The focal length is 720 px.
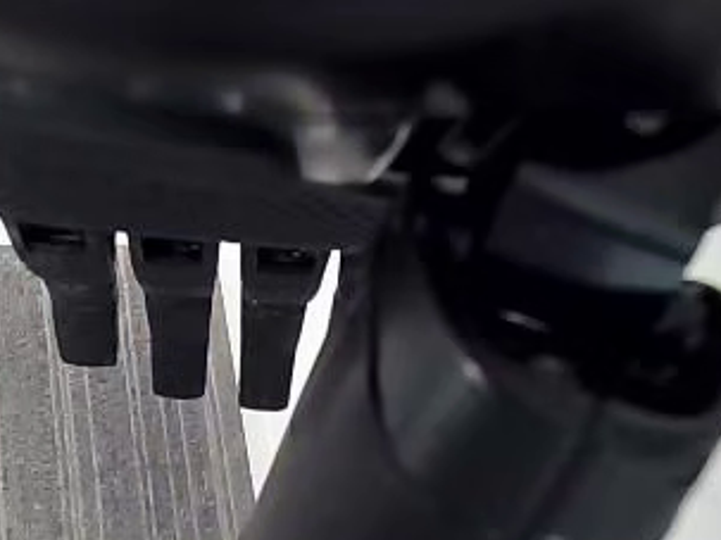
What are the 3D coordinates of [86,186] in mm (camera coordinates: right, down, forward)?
(-25, -8, 67)

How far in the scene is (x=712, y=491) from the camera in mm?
149

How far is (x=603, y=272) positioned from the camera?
0.204ft

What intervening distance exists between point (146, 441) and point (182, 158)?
26.23 inches

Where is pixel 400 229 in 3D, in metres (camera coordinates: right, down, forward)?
(0.003, -0.003, 0.062)

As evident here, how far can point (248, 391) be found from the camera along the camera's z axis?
141 mm

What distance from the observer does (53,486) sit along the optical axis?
2.041 feet

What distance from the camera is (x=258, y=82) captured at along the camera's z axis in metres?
0.055

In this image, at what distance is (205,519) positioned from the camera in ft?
2.147

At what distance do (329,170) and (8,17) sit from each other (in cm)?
2.5

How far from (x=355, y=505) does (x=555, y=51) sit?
0.125ft

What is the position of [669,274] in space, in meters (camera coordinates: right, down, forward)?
(0.025, 0.001, 0.064)

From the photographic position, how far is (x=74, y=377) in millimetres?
680

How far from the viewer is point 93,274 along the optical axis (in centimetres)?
11.1

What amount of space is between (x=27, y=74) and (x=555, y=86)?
3.8 cm

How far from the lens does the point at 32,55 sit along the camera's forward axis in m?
0.051
